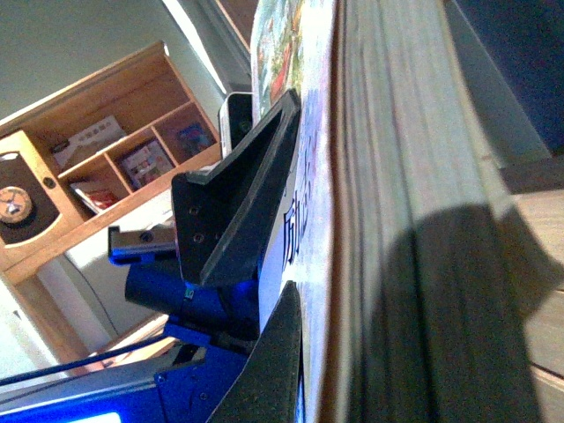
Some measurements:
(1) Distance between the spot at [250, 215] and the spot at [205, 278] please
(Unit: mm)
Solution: 40 mm
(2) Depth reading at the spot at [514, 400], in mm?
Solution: 61 mm
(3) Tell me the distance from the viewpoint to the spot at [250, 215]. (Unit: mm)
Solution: 142 mm
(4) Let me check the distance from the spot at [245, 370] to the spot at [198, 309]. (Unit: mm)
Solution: 164 mm
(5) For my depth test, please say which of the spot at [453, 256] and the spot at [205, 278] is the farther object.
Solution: the spot at [205, 278]
